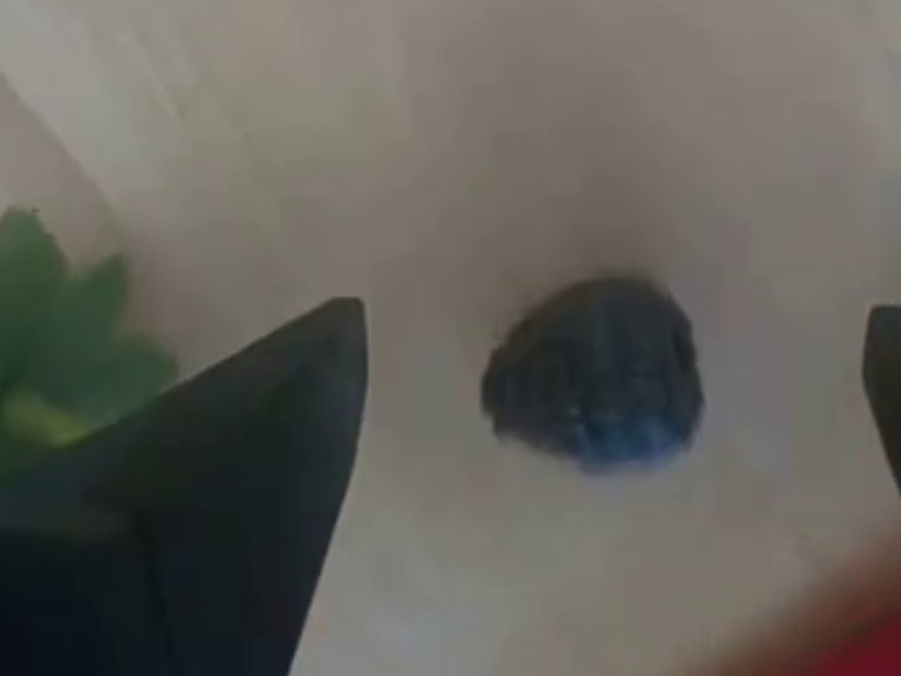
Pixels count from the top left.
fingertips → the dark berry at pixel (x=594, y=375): 0.4 in
